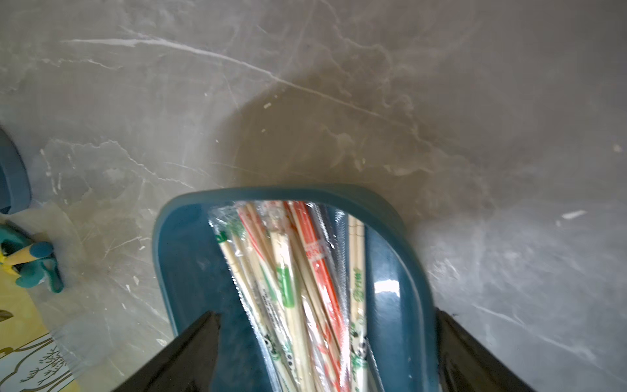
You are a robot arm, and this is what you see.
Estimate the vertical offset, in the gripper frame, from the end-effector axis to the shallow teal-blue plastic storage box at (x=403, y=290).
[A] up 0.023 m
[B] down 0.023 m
B
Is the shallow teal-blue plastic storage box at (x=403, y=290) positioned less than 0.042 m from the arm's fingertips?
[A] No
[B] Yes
A
